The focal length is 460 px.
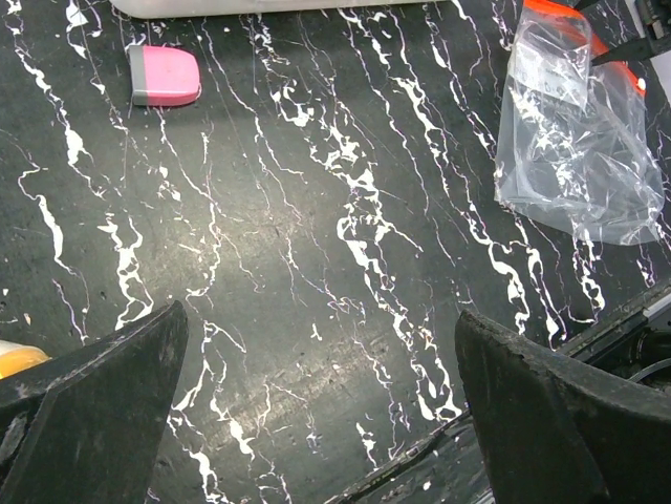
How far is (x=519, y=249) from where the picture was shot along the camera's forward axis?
49.1cm

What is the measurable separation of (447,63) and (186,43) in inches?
10.74

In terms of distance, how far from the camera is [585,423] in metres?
0.073

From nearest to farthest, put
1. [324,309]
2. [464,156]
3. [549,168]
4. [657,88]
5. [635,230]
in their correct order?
[324,309] < [464,156] < [549,168] < [635,230] < [657,88]

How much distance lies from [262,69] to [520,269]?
0.331 metres

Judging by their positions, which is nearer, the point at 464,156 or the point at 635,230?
the point at 464,156

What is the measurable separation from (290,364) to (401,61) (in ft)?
1.064

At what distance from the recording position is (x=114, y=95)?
362 millimetres

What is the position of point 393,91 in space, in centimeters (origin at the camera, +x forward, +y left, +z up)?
(46.3, -5.9, 16.2)

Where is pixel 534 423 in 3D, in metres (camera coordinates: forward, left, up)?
(0.090, -0.040, -0.034)

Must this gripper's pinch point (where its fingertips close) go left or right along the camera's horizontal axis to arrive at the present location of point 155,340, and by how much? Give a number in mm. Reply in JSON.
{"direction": "left", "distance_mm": 43}

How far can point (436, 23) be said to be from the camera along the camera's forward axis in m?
0.499

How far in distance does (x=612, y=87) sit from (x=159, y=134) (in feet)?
1.836

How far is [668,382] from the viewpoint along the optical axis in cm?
48.9

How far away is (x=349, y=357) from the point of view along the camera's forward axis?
401 mm

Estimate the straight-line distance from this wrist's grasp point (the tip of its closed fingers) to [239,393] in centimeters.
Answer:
24.3

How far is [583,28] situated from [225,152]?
47.6 centimetres

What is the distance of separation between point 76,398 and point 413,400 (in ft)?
1.218

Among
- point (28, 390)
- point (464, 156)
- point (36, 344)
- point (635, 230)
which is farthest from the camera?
point (635, 230)

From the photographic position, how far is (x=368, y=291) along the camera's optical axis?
1.369 feet

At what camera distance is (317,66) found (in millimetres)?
435

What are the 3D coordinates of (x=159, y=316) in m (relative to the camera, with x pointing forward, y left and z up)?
(0.127, 0.050, -0.018)

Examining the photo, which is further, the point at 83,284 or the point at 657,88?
the point at 657,88

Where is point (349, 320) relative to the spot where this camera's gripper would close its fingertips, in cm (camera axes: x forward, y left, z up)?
(25.7, -1.8, -4.1)

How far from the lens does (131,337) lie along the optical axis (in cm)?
10.8

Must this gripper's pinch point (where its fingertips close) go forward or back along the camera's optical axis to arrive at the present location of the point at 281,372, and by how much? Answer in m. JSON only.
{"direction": "forward", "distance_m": 0.227}

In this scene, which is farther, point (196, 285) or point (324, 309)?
point (324, 309)
